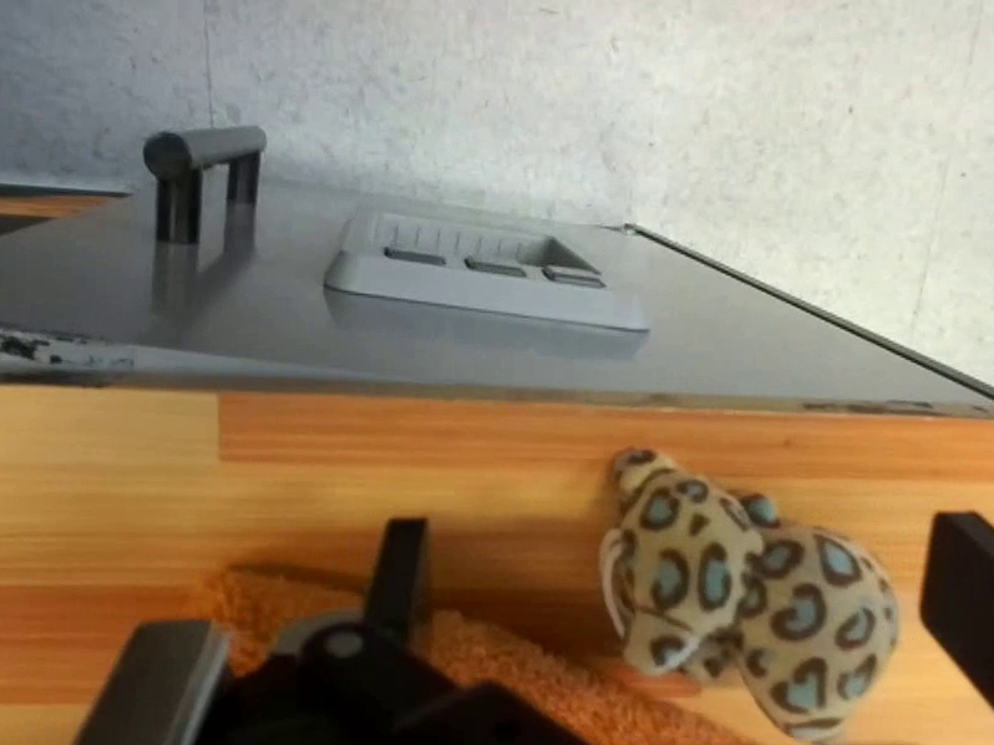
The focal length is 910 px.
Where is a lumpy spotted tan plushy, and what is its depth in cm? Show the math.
Position in the image: (769, 603)
Endpoints: (601, 542), (887, 663)
Size in pixels = sqrt((887 - 601)^2 + (663 - 542)^2) = 311 px
Real size ≈ 6.3 cm
Distance = focal length * real size / size in pixels = 910 * 6.3 / 311 = 18.4 cm
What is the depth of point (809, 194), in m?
0.797
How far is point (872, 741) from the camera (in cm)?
24.6
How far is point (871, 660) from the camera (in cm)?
18.6
